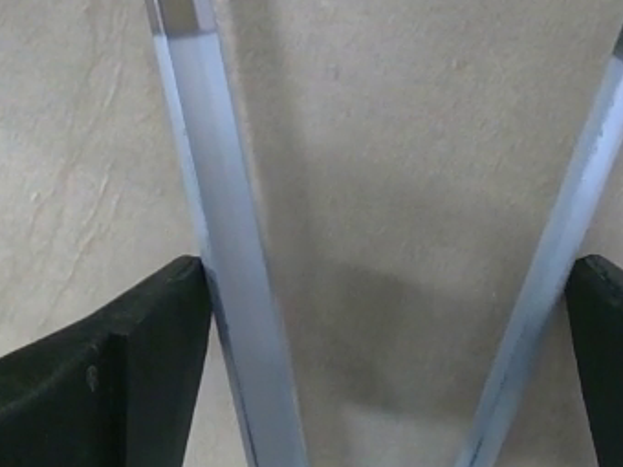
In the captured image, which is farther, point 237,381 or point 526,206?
point 237,381

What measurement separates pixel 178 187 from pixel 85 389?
8.1 cm

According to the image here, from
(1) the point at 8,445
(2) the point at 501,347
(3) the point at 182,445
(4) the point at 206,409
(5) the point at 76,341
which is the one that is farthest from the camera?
(4) the point at 206,409

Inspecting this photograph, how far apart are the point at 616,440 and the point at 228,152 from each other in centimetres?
9.2

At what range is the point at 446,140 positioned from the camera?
0.149 metres

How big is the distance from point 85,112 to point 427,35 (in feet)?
0.246

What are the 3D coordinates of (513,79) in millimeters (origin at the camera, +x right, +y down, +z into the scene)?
(38, -29, 143)

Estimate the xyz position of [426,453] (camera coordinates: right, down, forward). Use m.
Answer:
(0.024, 0.046, 0.166)

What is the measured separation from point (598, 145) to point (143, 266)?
0.322 ft

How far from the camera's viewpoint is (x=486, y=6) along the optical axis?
0.463 feet

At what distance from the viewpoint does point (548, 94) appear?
0.141 metres

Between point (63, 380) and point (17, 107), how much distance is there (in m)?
0.102

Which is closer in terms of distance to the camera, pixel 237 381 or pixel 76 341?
pixel 76 341

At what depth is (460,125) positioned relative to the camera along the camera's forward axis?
148 millimetres

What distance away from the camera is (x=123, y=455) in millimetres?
105

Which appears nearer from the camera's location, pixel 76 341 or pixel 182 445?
pixel 76 341

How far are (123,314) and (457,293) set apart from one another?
0.223 ft

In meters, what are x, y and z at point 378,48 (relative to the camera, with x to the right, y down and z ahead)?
(0.013, -0.035, 0.149)

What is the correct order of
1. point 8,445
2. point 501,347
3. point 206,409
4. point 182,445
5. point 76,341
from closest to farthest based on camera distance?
point 8,445 < point 76,341 < point 182,445 < point 501,347 < point 206,409

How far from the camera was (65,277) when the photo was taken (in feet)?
0.602

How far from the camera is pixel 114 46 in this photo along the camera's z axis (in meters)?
0.167

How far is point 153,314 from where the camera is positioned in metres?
0.116

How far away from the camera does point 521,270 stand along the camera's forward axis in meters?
0.151
